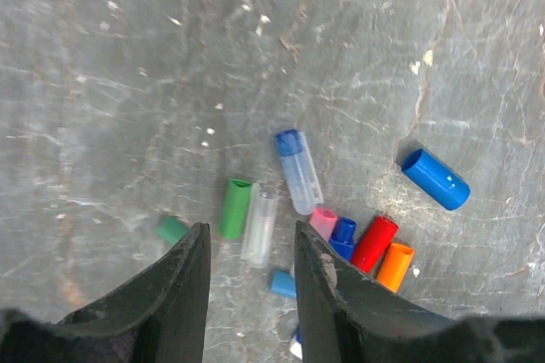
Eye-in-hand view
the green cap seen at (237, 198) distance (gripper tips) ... 7.4 cm
